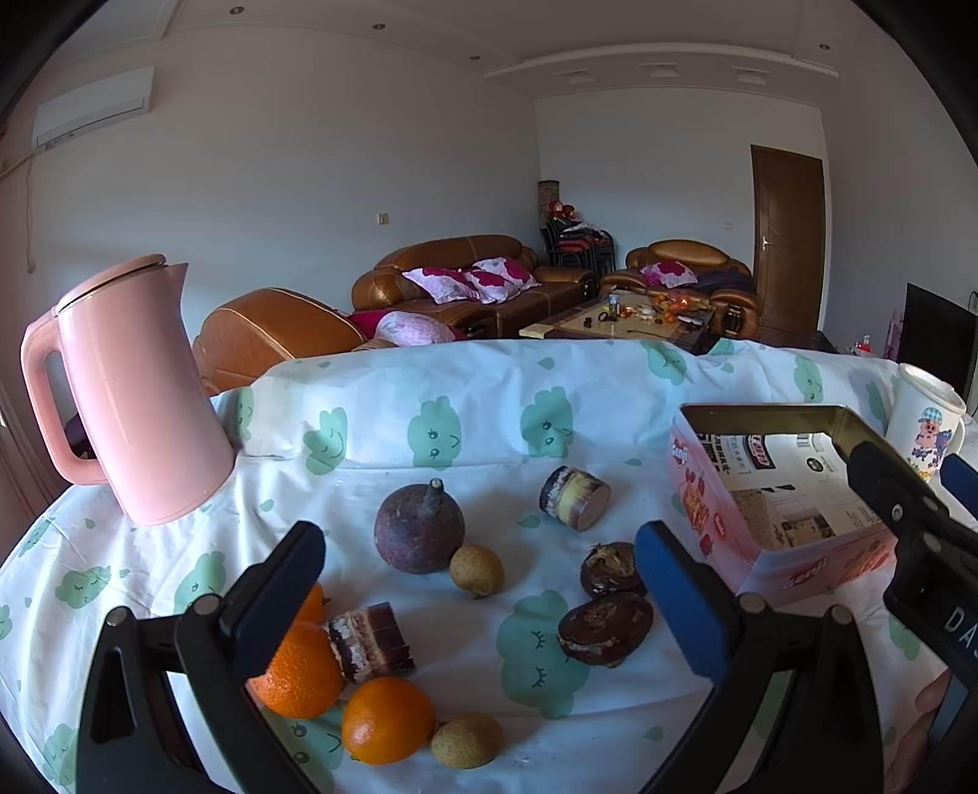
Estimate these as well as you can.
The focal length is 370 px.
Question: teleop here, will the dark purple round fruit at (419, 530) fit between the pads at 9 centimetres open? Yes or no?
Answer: yes

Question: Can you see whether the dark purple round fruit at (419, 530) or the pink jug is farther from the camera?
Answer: the pink jug

